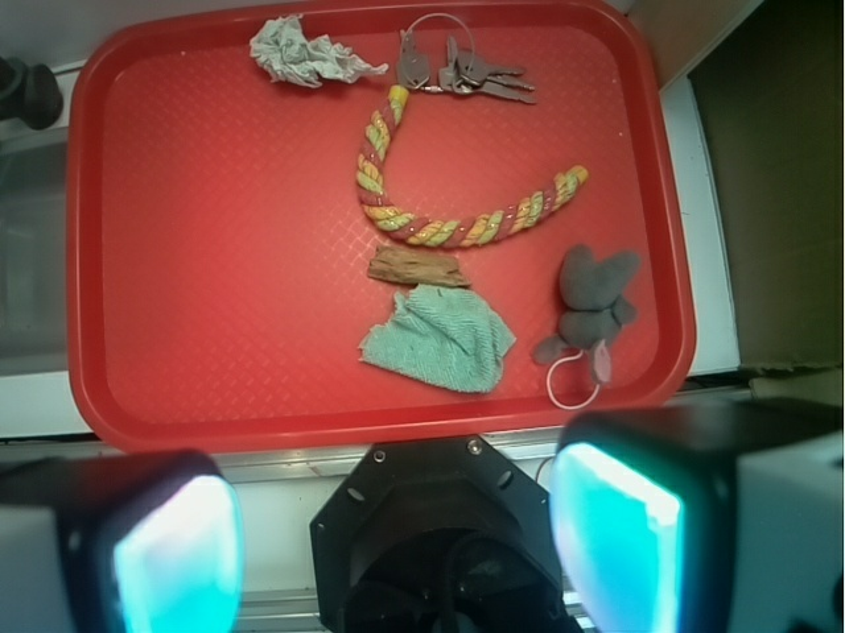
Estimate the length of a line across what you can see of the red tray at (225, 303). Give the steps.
True size ~ 40.5 cm
Edge pixels: (69, 240), (677, 199)
Size in the image = sqrt((677 - 69)**2 + (240 - 199)**2) = 609 px
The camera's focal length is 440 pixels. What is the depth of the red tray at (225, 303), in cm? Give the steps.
Depth = focal length * true size / size in the image = 440 * 40.5 / 609 = 29.3 cm
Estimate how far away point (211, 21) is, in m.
0.284
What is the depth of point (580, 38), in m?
0.305
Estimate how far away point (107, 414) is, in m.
0.269
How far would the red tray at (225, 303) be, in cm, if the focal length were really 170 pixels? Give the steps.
Depth = focal length * true size / size in the image = 170 * 40.5 / 609 = 11.3 cm
